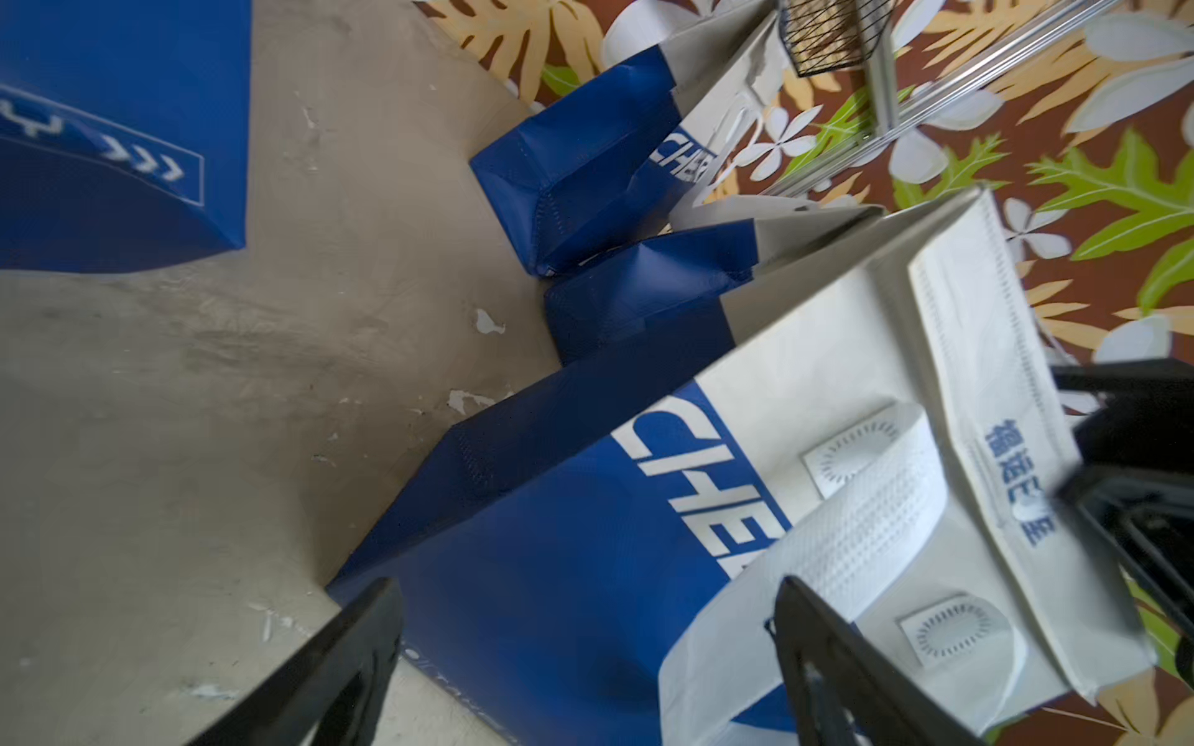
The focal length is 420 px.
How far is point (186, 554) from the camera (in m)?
0.162
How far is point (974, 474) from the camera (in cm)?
12.9
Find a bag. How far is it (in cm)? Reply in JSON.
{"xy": [586, 550], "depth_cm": 13.3}
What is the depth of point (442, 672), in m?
0.192
